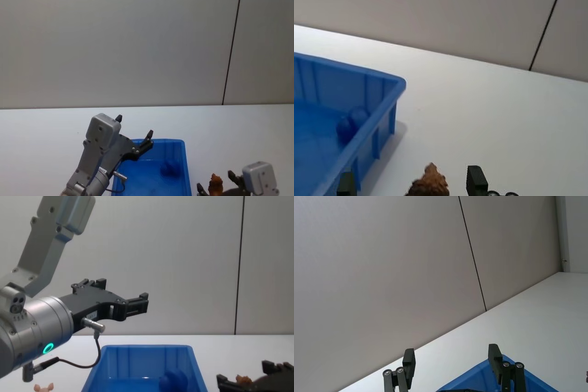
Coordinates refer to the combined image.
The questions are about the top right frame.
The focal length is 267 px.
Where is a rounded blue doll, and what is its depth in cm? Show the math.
Position in the image: (352, 123)
Opposite edges: (338, 139), (363, 107)
Span in the image = √((363 − 338)² + (139 − 107)²) = 41 px
Physical span ≈ 5.0 cm
Distance = focal length × physical span / span in the image = 267 × 5.0 / 41 = 32.6 cm
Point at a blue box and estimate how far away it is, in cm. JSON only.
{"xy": [344, 67], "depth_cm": 33.0}
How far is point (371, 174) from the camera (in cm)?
29.1
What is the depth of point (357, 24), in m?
0.596
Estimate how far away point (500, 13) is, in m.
0.496
